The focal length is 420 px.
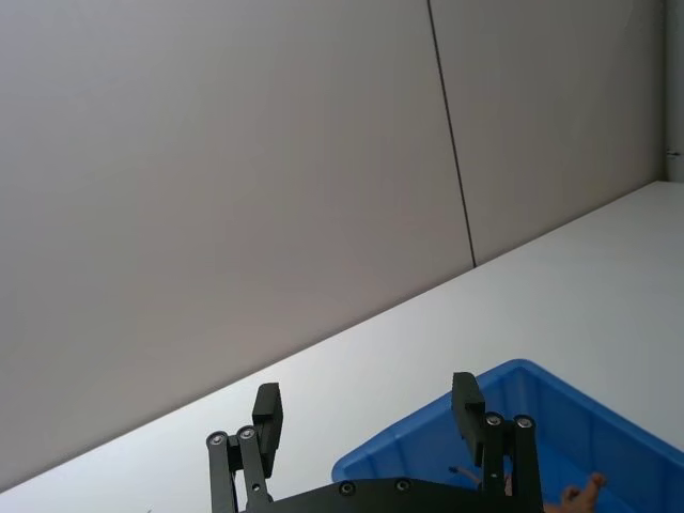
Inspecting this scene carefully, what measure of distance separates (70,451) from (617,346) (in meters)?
0.590

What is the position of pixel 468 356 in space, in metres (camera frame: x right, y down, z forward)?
(0.139, 0.118, 0.467)

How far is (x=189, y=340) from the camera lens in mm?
482

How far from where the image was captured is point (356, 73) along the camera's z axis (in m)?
0.504

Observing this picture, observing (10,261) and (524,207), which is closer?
(10,261)

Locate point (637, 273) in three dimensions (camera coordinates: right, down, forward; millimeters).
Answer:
(378, 29, 537)

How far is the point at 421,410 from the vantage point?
309mm

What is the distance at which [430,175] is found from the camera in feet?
1.884

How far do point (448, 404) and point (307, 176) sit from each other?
0.303 m

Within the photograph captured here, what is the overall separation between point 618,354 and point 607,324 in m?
0.053

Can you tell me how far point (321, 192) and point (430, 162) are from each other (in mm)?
163

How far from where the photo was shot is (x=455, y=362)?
0.461 metres

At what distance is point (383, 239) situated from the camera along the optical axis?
56.6 cm

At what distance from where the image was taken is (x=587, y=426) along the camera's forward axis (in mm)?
280

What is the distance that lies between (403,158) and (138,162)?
315mm

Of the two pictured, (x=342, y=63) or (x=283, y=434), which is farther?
(x=342, y=63)

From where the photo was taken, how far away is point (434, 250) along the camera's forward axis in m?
0.607

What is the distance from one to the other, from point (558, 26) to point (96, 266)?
0.677 meters

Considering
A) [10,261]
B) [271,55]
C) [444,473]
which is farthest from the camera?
[271,55]

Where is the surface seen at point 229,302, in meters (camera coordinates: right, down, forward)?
(-0.134, 0.062, 0.492)

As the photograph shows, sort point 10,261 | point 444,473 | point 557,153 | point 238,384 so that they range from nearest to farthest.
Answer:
point 444,473 < point 10,261 < point 238,384 < point 557,153

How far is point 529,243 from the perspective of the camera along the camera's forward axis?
67.4 cm

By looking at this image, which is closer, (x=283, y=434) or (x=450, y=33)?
(x=283, y=434)
